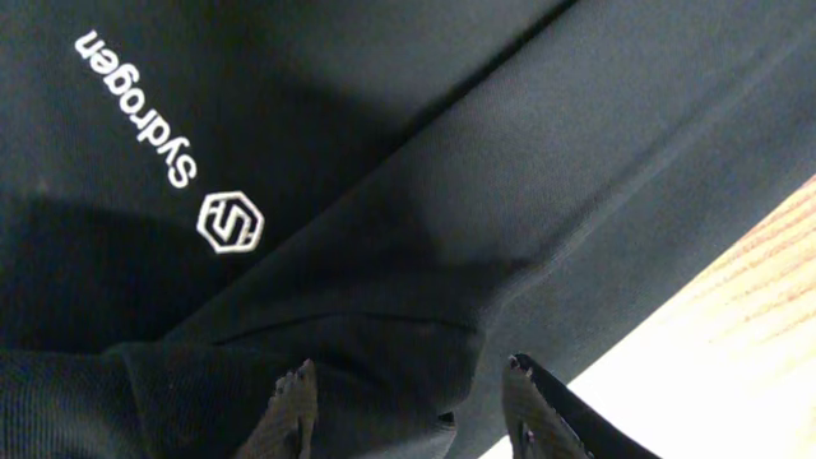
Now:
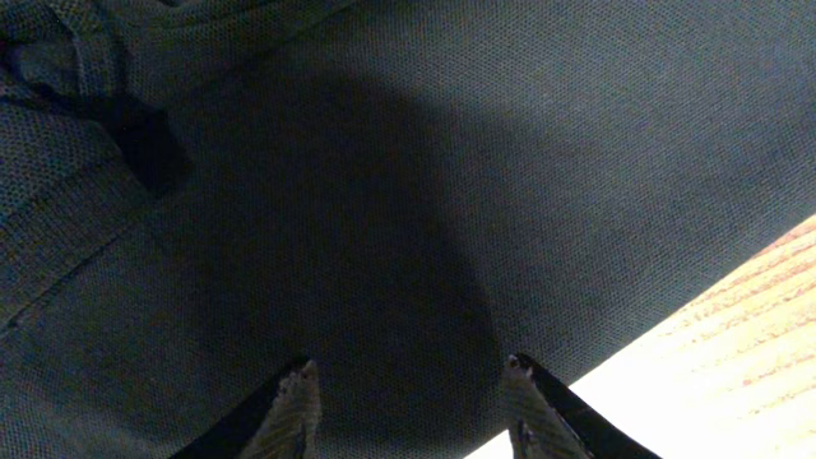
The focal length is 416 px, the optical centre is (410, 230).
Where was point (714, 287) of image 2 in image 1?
[756, 226]
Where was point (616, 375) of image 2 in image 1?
[687, 303]
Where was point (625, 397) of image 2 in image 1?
[696, 320]
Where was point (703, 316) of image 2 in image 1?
[750, 250]
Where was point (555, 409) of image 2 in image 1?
on the gripper
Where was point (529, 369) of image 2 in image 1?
on the gripper
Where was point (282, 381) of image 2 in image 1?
on the gripper
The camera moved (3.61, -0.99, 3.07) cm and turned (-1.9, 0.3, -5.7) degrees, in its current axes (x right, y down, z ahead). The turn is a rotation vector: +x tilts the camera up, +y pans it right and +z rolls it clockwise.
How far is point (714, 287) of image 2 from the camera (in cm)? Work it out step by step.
In image 1: (756, 226)
Lens distortion: small
Corrected for the turn = (756, 226) rotated by (1.9, -0.3, 5.7) degrees = (752, 246)
Disparity in y = 246 − 287 = -41 px
Pixels from centre = 246 − 230 = 16 px
Depth = (focal length × move down − pixels from centre × move ahead) / disparity = (416 × (-0.99) − 16 × 3.07) / (-41) = (-411.84 − 49.12) / (-41) = -460.96 / (-41) = 11.2 cm
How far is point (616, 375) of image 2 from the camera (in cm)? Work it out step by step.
In image 1: (687, 303)
Lens distortion: small
Corrected for the turn = (687, 303) rotated by (1.9, -0.3, 5.7) degrees = (674, 315)
Disparity in y = 315 − 375 = -60 px
Pixels from centre = 315 − 230 = 85 px
Depth = (focal length × move down − pixels from centre × move ahead) / disparity = (416 × (-0.99) − 85 × 3.07) / (-60) = (-411.84 − 260.95) / (-60) = -672.79 / (-60) = 11.2 cm
